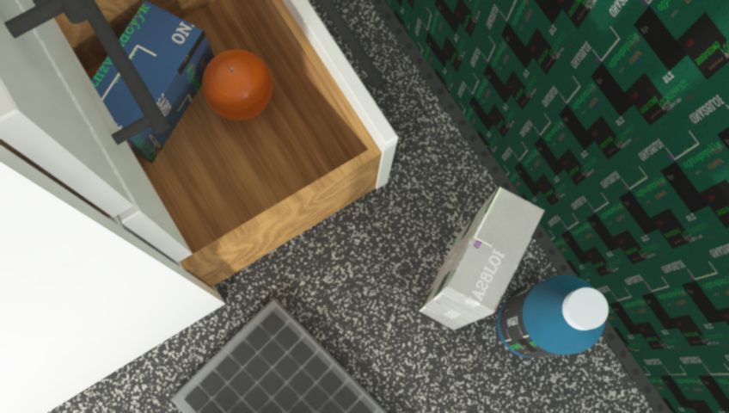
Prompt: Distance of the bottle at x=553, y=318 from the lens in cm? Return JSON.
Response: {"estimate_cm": 58.7}

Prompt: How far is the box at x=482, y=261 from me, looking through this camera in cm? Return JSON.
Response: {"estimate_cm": 54.4}

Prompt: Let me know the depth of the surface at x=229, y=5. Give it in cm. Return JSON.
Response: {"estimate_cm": 78.0}

